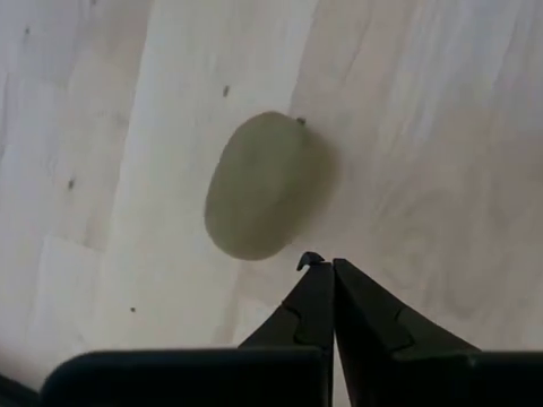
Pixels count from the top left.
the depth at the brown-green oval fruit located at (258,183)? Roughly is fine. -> 15 cm.
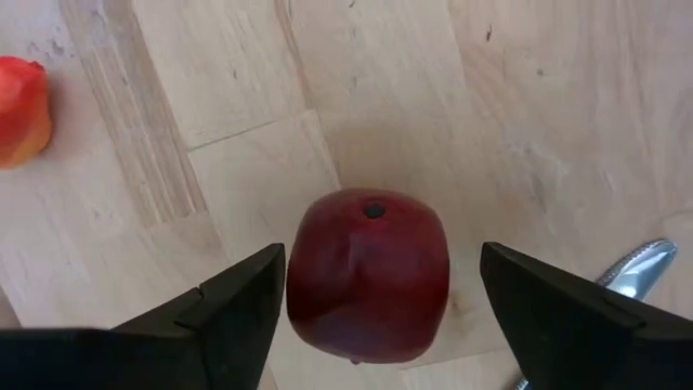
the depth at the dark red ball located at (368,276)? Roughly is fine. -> 8 cm.
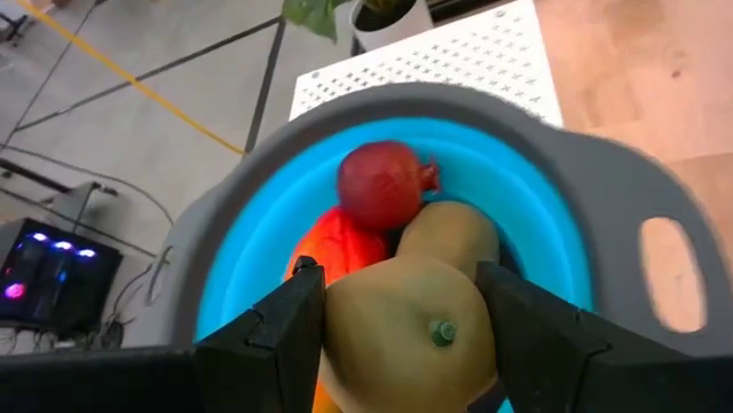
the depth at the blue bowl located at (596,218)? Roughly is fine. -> 12 cm.
